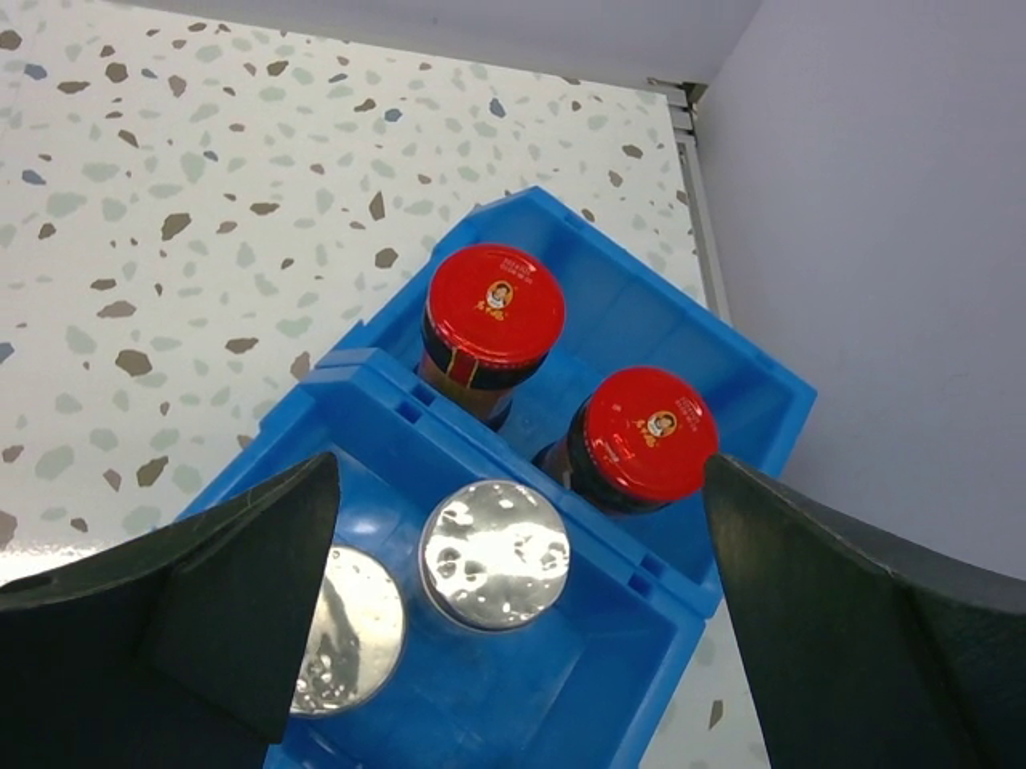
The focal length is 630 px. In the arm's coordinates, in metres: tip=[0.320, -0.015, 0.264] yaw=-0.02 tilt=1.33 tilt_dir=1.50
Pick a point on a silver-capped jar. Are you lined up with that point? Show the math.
Silver-capped jar: at (492, 540)
Where the gripper would land if it went straight down: (460, 552)
Error right in the picture ≈ 0.012 m
Error up in the picture ≈ 0.005 m
Picture right, in the arm's axes = (cos(yaw), sin(yaw)) = (cos(-0.02), sin(-0.02)) = (1.000, -0.020)
Picture up, in the arm's axes = (-sin(yaw), cos(yaw)) = (0.020, 1.000)
Move = error right * picture right + error up * picture up = 0.012 * (1.000, -0.020) + 0.005 * (0.020, 1.000) = (0.012, 0.005) m
Target = tip + move = (0.320, -0.015) + (0.012, 0.005) = (0.332, -0.010) m
Length of the move = sqrt(0.012^2 + 0.005^2) = 0.013 m
Lined up (within 0.02 m)? 0.013 < 0.02, so yes
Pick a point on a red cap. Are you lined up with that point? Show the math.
Red cap: at (650, 428)
Where the gripper would land if it went straight down: (460, 552)
Error right in the picture ≈ 0.086 m
Error up in the picture ≈ 0.064 m
Picture right, in the arm's axes = (cos(yaw), sin(yaw)) = (cos(-0.02), sin(-0.02)) = (1.000, -0.020)
Picture up, in the arm's axes = (-sin(yaw), cos(yaw)) = (0.020, 1.000)
Move = error right * picture right + error up * picture up = 0.086 * (1.000, -0.020) + 0.064 * (0.020, 1.000) = (0.087, 0.062) m
Target = tip + move = (0.320, -0.015) + (0.087, 0.062) = (0.407, 0.047) m
Length of the move = sqrt(0.087^2 + 0.062^2) = 0.107 m
Lined up (within 0.02 m)? 0.107 >= 0.02, so no
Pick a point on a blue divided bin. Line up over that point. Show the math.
Blue divided bin: at (571, 689)
Where the gripper would land if it went straight down: (460, 552)
Error right in the picture ≈ 0.084 m
Error up in the picture ≈ -0.046 m
Picture right, in the arm's axes = (cos(yaw), sin(yaw)) = (cos(-0.02), sin(-0.02)) = (1.000, -0.020)
Picture up, in the arm's axes = (-sin(yaw), cos(yaw)) = (0.020, 1.000)
Move = error right * picture right + error up * picture up = 0.084 * (1.000, -0.020) + (-0.046) * (0.020, 1.000) = (0.083, -0.048) m
Target = tip + move = (0.320, -0.015) + (0.083, -0.048) = (0.403, -0.063) m
Length of the move = sqrt(0.083^2 + (-0.048)^2) = 0.096 m
Already lined up (within 0.02 m)? 0.096 >= 0.02, so no
